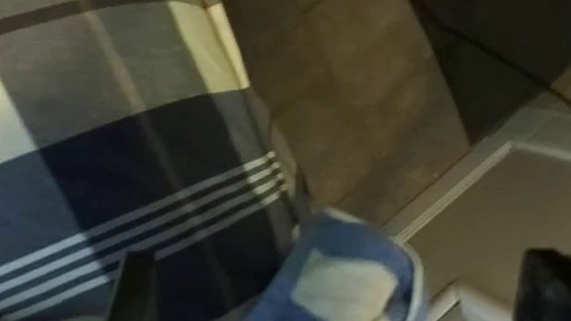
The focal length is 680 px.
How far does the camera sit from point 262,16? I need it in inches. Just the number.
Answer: 63.6
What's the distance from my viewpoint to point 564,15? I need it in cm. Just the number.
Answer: 203.2
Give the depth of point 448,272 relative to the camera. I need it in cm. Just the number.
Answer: 169.7
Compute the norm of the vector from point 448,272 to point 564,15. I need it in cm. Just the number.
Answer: 85.5
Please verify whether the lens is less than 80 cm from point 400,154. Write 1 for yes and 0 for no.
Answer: 0
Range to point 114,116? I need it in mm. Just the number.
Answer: 448
